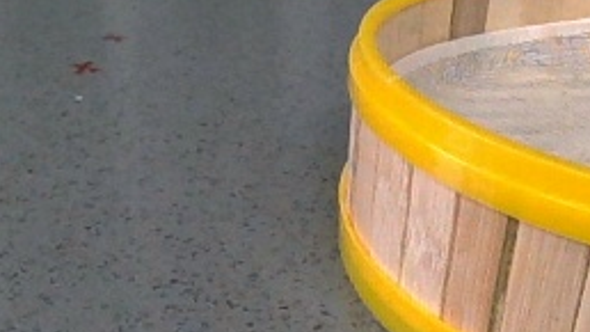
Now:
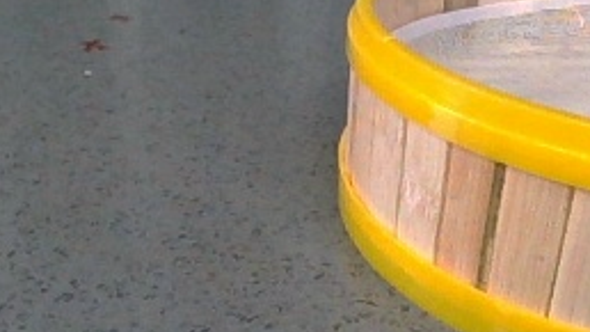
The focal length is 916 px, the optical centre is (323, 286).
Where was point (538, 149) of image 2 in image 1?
[552, 205]
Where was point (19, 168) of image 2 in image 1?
[4, 203]
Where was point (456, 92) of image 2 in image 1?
[463, 139]
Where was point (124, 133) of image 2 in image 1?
[115, 165]
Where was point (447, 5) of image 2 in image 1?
[452, 33]
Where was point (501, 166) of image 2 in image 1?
[514, 220]
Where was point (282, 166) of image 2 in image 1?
[279, 201]
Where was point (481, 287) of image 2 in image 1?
out of view
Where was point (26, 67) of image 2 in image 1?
[15, 91]
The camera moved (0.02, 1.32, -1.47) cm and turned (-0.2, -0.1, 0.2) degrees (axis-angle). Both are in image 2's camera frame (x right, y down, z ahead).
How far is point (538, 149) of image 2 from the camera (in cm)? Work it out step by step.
Match in image 1: (552, 205)
Lens distortion: small
Corrected for the turn = (552, 205) rotated by (0.2, 0.1, -0.2) degrees = (553, 201)
Disparity in y = 201 - 149 = 52 px
Pixels from centre = 201 - 286 = -85 px
Depth = (focal length · move down - pixels from centre · move ahead) / disparity = (916 · 1.32 - (-85) · (-1.47)) / 52 = (1209.12 - 124.95) / 52 = 1084.17 / 52 = 20.8 cm
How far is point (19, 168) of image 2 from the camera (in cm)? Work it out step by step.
Match in image 1: (4, 203)
Lens distortion: small
Corrected for the turn = (4, 203) rotated by (0.2, 0.1, -0.2) degrees = (5, 201)
Disparity in y = 201 - 168 = 33 px
Pixels from centre = 201 - 286 = -85 px
Depth = (focal length · move down - pixels from centre · move ahead) / disparity = (916 · 1.32 - (-85) · (-1.47)) / 33 = (1209.12 - 124.95) / 33 = 1084.17 / 33 = 32.9 cm
